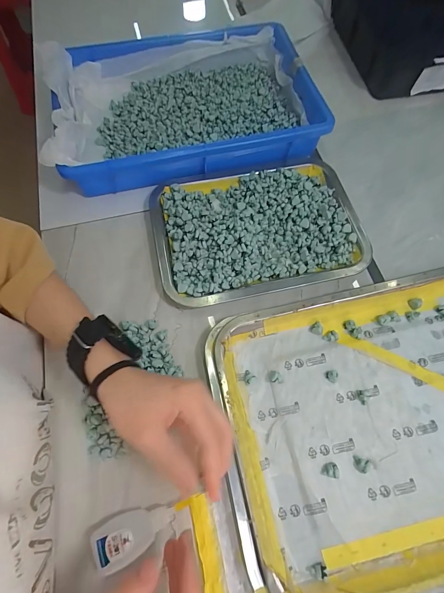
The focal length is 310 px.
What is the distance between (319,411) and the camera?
321mm

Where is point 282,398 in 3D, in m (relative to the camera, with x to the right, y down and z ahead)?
(0.063, 0.108, 0.327)

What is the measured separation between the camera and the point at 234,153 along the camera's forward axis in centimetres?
44.2

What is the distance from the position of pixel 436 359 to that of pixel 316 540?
0.224 metres

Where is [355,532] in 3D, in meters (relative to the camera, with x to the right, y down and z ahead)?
(0.120, 0.213, 0.280)

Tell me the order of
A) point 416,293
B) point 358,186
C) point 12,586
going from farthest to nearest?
1. point 358,186
2. point 416,293
3. point 12,586

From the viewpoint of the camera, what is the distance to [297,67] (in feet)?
1.747

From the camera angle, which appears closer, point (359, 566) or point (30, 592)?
point (30, 592)

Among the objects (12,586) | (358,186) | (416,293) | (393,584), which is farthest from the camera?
(358,186)

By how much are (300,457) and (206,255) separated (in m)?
0.245

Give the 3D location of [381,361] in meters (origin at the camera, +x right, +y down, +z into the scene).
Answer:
(0.177, 0.072, 0.344)

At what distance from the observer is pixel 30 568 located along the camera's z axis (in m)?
0.216

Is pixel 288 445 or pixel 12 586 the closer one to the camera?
pixel 12 586

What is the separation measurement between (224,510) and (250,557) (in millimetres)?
41

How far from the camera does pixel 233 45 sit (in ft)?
1.897

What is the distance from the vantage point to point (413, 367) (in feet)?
1.118

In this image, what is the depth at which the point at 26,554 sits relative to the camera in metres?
0.215

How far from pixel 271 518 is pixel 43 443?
0.206m

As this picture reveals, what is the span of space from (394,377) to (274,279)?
0.171 m

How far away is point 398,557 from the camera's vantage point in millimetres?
272

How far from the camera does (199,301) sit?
0.362m

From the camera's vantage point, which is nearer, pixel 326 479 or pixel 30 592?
pixel 30 592

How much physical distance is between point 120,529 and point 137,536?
0.016 metres
